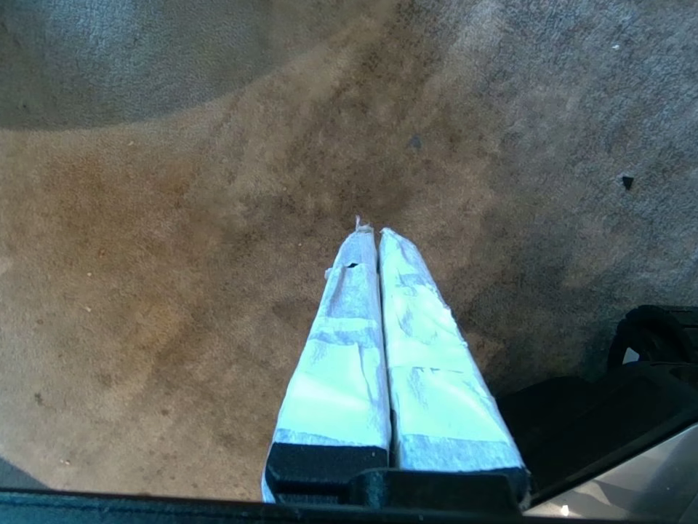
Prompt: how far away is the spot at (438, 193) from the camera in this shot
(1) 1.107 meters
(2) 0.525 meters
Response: 2

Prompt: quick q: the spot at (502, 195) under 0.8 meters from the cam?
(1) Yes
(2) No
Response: 1

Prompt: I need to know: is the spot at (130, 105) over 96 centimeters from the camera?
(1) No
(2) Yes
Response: 1

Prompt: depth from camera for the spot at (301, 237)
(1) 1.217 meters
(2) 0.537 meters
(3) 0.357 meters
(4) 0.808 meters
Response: 2

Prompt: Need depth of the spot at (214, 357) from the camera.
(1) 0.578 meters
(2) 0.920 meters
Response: 1

